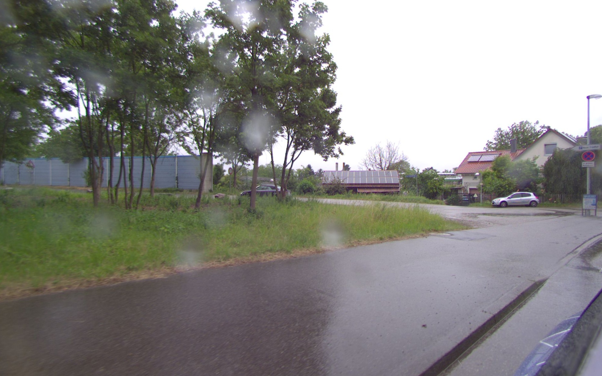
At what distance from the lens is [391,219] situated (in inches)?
430

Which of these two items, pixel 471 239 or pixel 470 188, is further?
pixel 470 188

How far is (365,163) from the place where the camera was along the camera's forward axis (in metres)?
47.5

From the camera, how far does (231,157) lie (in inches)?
1373

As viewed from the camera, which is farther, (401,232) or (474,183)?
(474,183)

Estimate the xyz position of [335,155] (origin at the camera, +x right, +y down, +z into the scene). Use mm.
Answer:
(2218, -2014, 20394)

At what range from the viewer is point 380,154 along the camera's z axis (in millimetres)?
48540

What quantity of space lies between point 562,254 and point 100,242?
9.73 meters

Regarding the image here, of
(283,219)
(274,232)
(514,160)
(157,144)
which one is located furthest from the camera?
(514,160)

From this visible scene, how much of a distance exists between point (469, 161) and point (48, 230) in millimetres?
49299

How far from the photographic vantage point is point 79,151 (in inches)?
1768

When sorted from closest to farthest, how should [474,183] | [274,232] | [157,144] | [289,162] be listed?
[274,232], [289,162], [157,144], [474,183]

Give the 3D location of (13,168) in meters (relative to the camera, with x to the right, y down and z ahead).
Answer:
(-46.50, -3.04, 50.46)

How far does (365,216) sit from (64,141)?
5107 cm

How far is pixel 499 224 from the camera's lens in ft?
41.8

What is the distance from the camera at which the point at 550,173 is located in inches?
1393

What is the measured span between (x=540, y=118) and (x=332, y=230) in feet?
281

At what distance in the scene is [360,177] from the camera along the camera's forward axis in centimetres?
4277

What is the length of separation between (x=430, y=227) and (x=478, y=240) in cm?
182

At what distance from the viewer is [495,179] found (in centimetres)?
3632

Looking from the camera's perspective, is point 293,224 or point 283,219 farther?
point 283,219

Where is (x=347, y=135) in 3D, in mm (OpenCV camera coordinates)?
(3028, -3347, 20774)

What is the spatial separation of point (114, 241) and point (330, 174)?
39206 millimetres
